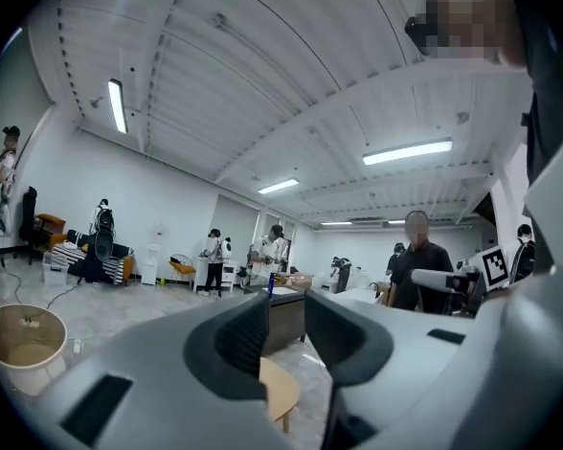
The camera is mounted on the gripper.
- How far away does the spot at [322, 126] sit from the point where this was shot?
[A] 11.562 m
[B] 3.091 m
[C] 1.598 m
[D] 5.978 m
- C
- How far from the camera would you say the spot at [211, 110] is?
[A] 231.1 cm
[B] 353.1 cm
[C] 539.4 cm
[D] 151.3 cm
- D
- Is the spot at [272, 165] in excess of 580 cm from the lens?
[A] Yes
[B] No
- B
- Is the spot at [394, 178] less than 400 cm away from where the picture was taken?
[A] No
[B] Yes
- B
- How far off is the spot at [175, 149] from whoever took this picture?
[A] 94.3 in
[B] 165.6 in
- A
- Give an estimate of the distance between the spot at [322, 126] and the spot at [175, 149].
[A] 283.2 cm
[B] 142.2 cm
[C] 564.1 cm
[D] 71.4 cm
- A
